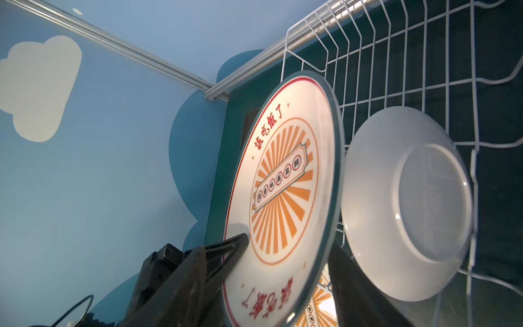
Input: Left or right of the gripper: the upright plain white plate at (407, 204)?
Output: right
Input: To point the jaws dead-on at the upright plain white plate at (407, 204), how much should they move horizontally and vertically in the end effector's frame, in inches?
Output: 5.6 to the right; 1.3 down
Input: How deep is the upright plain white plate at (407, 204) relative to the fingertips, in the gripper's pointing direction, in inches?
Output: 3.0
